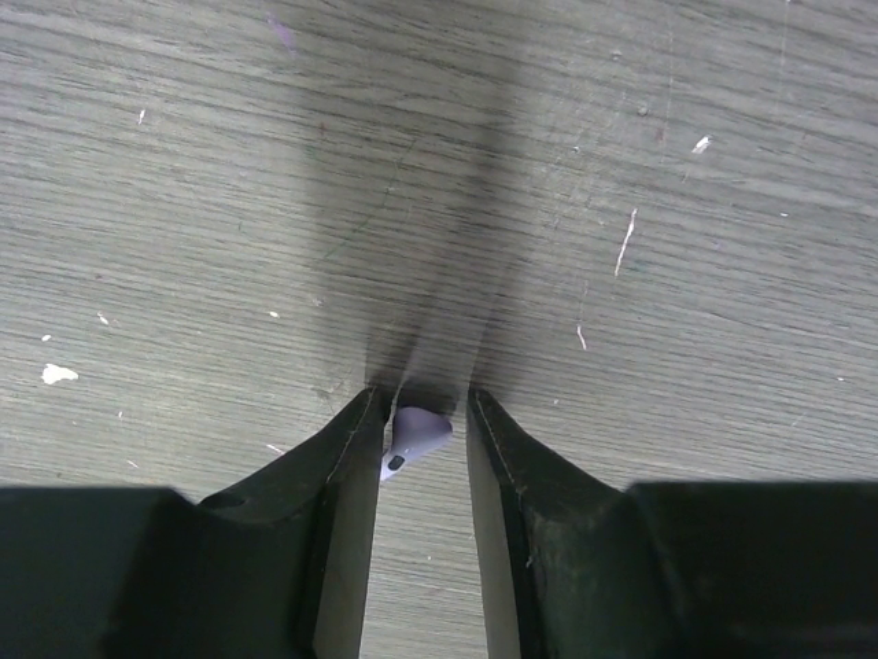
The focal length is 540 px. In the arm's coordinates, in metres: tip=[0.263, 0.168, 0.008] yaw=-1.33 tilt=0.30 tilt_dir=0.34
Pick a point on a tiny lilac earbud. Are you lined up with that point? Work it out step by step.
Tiny lilac earbud: pixel (414, 433)
Where the gripper would land: (423, 400)
Offset right in the picture ≈ -0.003 m
Offset up in the picture ≈ -0.007 m
Picture right, in the arm's axes = (cos(yaw), sin(yaw)) = (cos(-1.33), sin(-1.33)) = (0.238, -0.971)
Picture up, in the arm's axes = (-sin(yaw), cos(yaw)) = (0.971, 0.238)
Move = offset right · picture right + offset up · picture up = -0.003 · (0.238, -0.971) + (-0.007) · (0.971, 0.238) = (-0.008, 0.001) m
New position = tip + move = (0.263, 0.168) + (-0.008, 0.001) = (0.255, 0.169) m
Length of the move = √((-0.008)² + 0.001²) = 0.008 m
Lined up (within 0.02 m)? 0.008 < 0.02, so yes
